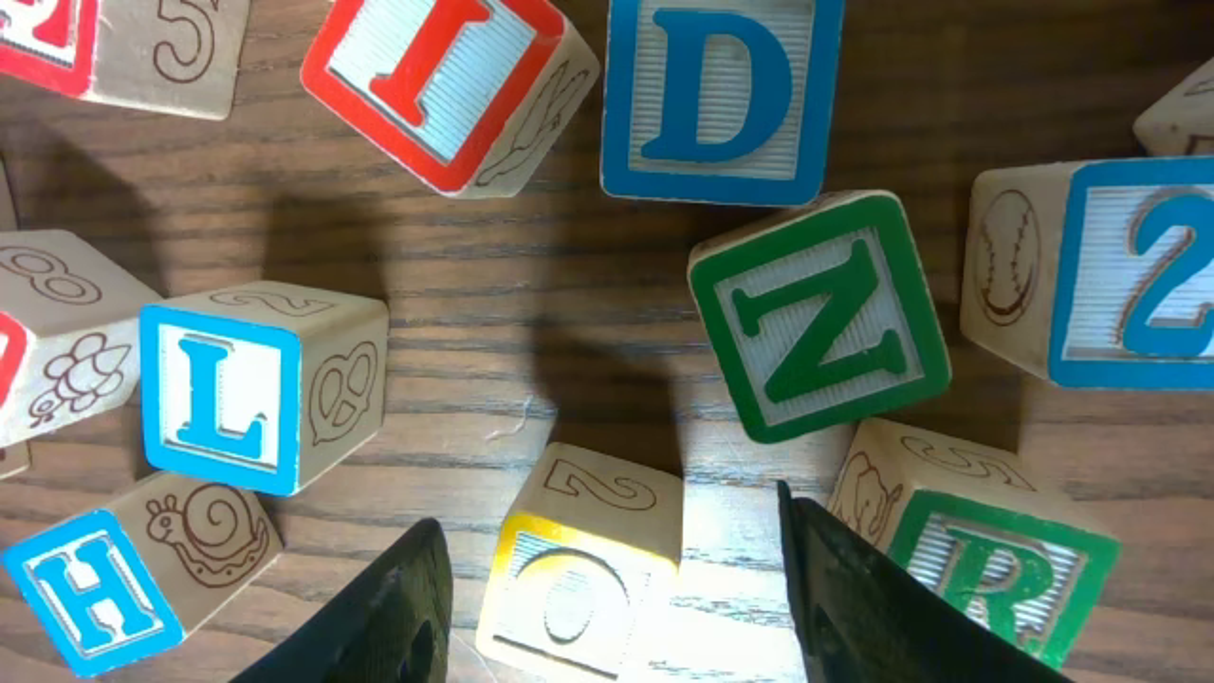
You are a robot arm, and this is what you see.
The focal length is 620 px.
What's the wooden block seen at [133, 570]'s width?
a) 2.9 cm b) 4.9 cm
a

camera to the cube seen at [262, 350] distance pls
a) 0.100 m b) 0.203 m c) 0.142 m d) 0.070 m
a

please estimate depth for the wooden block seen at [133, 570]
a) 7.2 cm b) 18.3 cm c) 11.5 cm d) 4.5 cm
c

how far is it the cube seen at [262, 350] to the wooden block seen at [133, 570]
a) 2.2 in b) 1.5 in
a

